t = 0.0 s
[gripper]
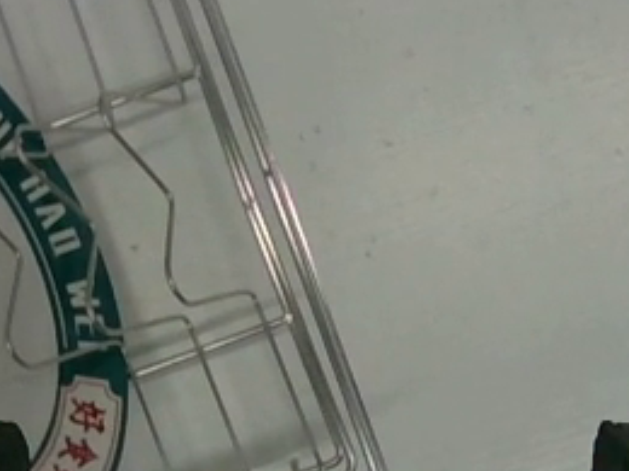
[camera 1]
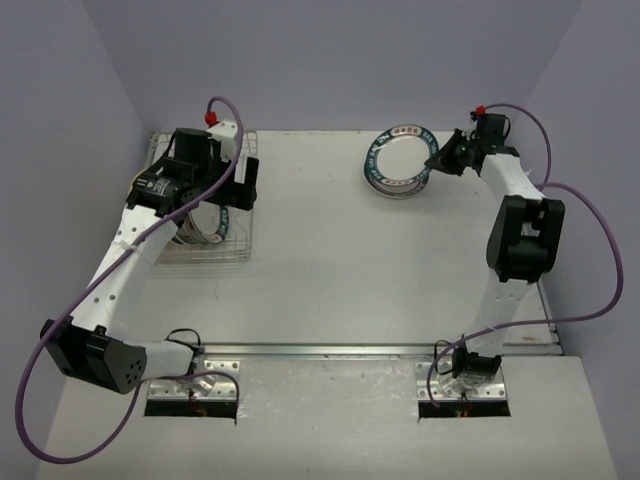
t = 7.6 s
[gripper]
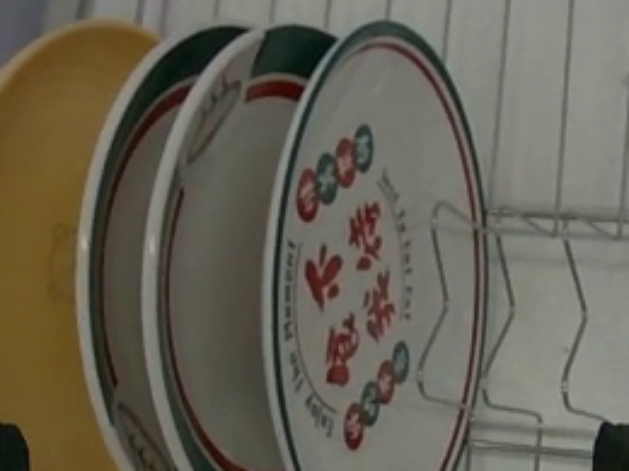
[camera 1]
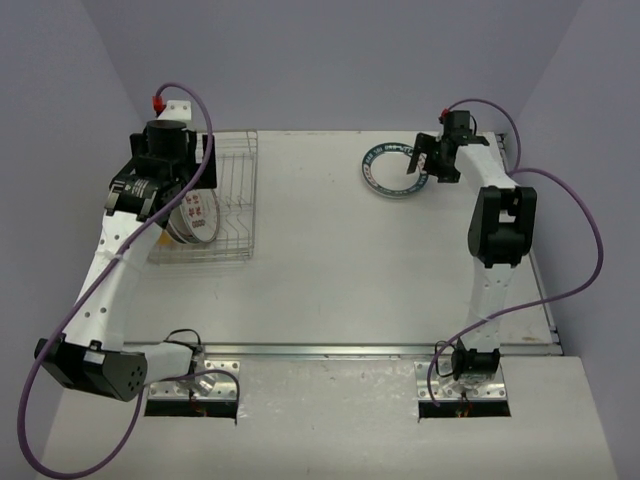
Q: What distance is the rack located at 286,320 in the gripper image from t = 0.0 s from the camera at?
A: Somewhere near 15.9 inches.
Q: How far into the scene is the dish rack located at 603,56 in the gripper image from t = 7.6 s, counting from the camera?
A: Maybe 18.5 inches.
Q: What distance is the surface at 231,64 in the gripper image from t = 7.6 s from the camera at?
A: Close to 12.5 inches.
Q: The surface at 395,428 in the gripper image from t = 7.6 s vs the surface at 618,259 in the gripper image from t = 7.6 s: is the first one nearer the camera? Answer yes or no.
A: yes
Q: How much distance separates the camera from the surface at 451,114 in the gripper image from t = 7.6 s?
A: Estimated at 15.7 inches.
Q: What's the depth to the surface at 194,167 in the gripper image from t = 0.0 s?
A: Looks like 16.3 inches.
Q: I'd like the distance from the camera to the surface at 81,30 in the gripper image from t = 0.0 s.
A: Roughly 16.5 inches.
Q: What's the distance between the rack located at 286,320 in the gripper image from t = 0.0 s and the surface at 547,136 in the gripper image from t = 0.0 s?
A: Straight line: 5.4 inches.
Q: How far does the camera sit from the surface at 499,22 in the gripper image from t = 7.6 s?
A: Roughly 19.2 inches from the viewpoint.
